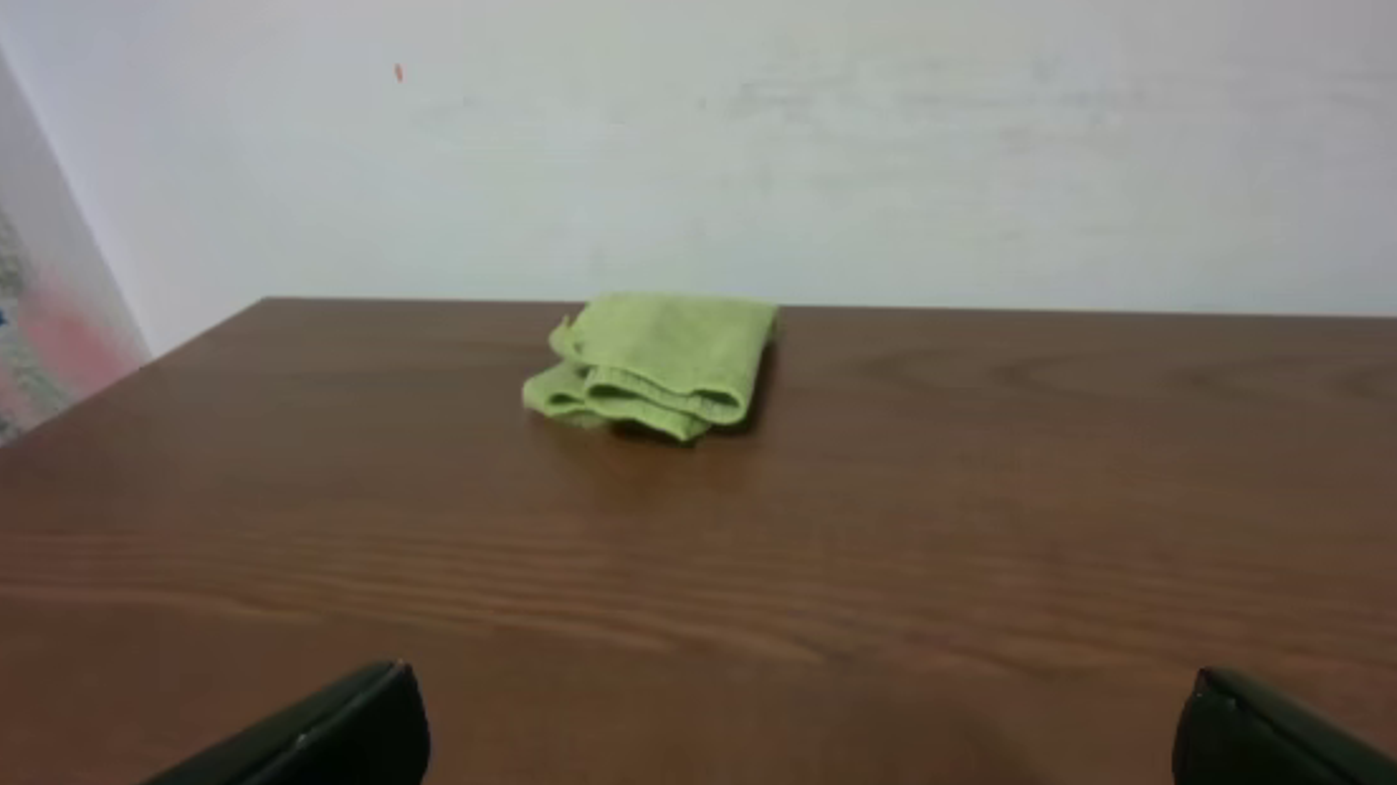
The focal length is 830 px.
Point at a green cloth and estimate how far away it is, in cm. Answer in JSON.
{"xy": [661, 353], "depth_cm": 48.2}
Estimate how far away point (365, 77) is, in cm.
62.9
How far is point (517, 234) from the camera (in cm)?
67.4
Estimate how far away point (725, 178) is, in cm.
62.3
